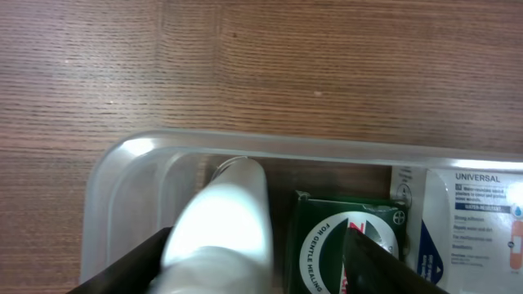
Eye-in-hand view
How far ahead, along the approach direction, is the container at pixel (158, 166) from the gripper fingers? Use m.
about 0.098 metres

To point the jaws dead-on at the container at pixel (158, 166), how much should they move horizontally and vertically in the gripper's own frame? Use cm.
7.6 centimetres to the left / 2.6 centimetres down

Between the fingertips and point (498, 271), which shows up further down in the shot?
point (498, 271)

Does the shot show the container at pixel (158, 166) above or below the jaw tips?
above

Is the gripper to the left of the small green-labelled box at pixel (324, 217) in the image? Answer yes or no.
yes

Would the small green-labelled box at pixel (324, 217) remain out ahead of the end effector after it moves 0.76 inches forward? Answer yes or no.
yes

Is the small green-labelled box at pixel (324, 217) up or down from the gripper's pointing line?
down

